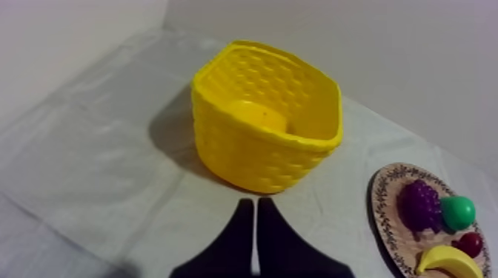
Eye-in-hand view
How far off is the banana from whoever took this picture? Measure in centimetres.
33.6 cm
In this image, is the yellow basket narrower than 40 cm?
yep
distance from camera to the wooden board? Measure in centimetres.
36.6 cm
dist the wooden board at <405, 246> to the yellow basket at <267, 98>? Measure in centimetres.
35.9 cm
